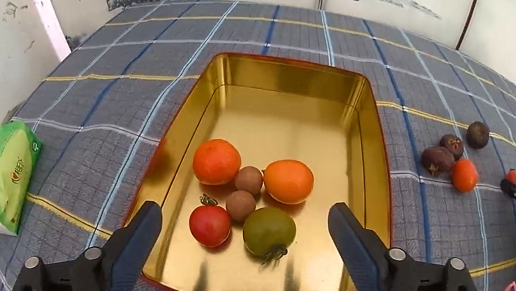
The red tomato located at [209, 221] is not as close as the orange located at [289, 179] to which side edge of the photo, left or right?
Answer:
right
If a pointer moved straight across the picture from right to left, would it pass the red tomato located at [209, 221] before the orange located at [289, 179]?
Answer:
no
